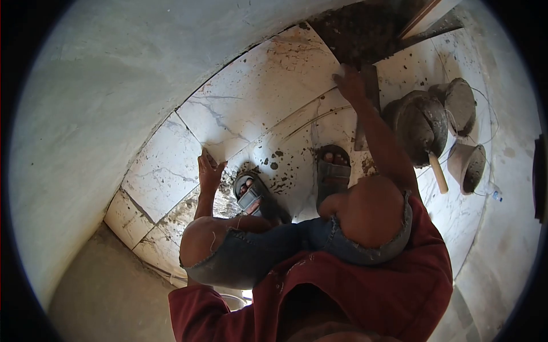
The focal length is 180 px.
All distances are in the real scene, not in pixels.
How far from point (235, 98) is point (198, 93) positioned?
12.6 centimetres

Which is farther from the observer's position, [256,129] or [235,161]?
[235,161]

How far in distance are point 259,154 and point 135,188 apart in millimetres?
614

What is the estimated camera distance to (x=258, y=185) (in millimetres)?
558

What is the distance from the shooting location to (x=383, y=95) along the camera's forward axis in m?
0.460

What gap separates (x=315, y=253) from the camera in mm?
303

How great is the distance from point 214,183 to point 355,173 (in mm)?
477

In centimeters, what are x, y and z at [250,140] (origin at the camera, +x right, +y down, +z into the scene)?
(-8.7, -11.7, 52.8)

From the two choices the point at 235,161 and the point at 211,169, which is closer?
the point at 211,169

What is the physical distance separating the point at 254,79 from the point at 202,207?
40.0 centimetres

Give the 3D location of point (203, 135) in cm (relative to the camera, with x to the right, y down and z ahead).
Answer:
(-24.3, -13.7, 51.9)

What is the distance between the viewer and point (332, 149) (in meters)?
0.519

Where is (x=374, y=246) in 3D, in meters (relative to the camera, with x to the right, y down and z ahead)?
(0.105, 0.075, 0.162)

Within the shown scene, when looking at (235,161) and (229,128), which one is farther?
(235,161)

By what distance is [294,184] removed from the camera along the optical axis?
0.599m

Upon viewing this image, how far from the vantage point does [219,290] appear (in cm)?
71.1

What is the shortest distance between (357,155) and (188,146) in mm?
581

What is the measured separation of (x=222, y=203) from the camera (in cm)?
63.7

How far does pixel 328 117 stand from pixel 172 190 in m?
0.632

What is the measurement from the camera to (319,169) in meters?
0.549

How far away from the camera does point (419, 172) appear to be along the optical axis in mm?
592
